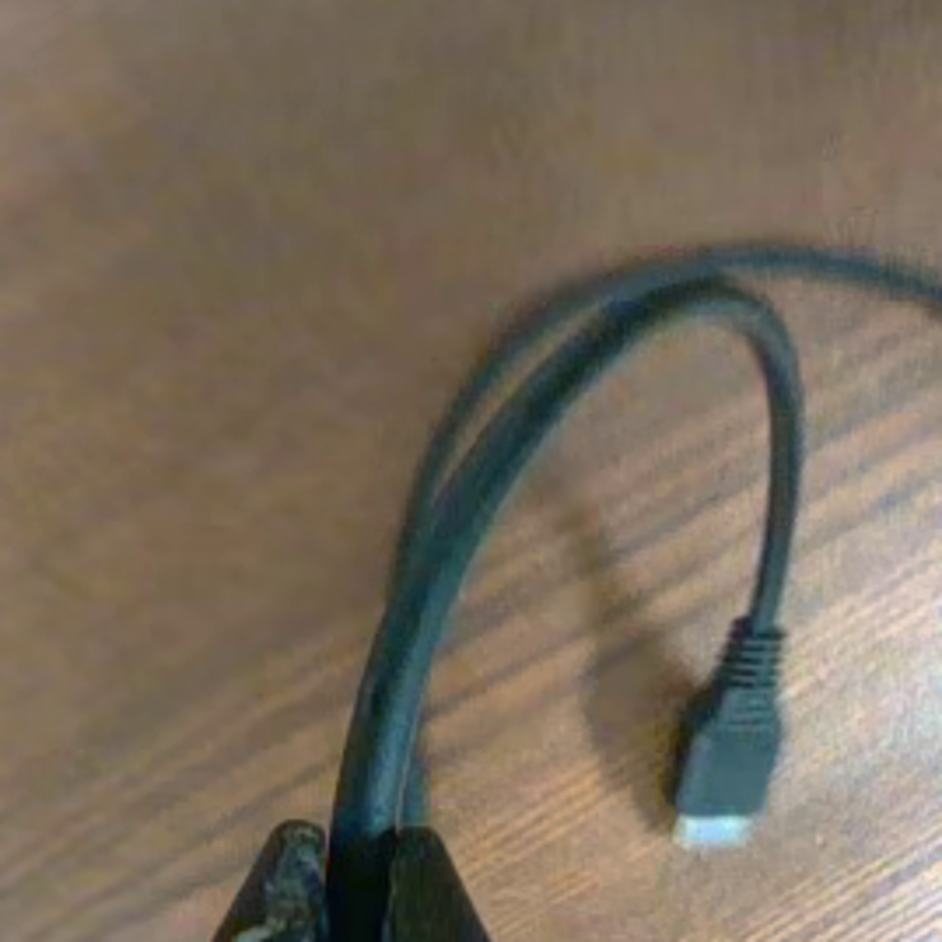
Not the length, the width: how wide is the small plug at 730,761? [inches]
0.8 inches
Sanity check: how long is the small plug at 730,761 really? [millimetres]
49 millimetres
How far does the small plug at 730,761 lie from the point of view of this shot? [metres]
0.243 metres
